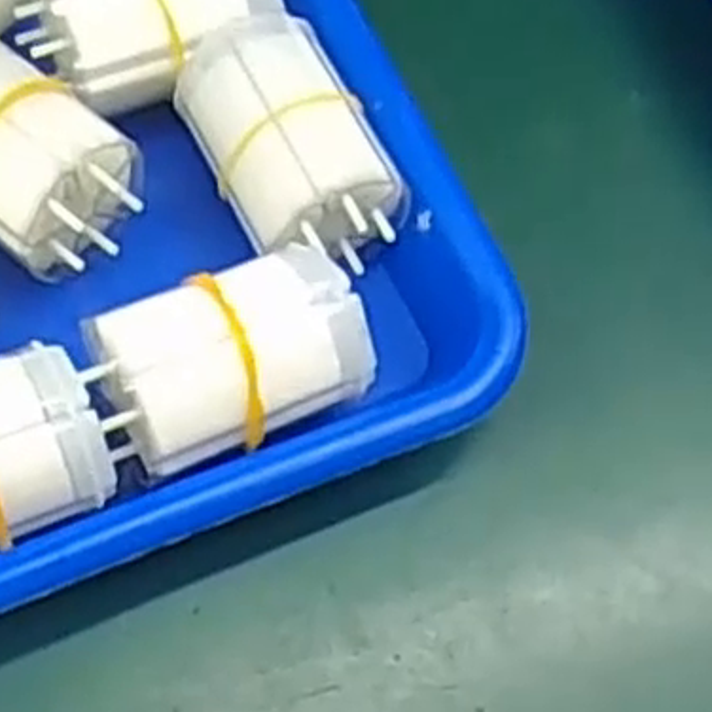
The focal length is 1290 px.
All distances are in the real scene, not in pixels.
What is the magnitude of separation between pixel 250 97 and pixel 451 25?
90 mm

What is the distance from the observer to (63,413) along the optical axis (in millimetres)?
271

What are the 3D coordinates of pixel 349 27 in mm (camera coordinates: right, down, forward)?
(-2, -84, 339)

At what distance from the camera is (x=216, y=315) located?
0.279 m

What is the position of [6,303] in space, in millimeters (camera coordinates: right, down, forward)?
(-84, -12, 307)

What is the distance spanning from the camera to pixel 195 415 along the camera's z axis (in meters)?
0.278

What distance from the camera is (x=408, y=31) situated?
0.378 metres

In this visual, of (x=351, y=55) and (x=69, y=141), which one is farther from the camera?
(x=351, y=55)

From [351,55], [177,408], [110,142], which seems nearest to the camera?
[177,408]

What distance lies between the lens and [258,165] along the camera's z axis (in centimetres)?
30.9

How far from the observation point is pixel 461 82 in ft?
1.218

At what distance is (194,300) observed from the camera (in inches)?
11.18

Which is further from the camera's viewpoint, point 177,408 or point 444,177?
point 444,177

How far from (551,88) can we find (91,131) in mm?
139

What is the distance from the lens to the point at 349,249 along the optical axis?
1.067ft

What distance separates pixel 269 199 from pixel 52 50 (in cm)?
7.3

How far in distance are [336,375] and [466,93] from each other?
117mm

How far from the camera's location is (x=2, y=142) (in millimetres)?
297

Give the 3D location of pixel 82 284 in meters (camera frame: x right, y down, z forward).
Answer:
(-0.068, -0.018, 0.319)

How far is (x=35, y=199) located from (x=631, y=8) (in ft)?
0.627

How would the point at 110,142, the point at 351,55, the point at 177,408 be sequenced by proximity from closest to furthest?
the point at 177,408 < the point at 110,142 < the point at 351,55

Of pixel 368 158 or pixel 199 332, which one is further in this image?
pixel 368 158

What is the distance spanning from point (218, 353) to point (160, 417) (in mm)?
19
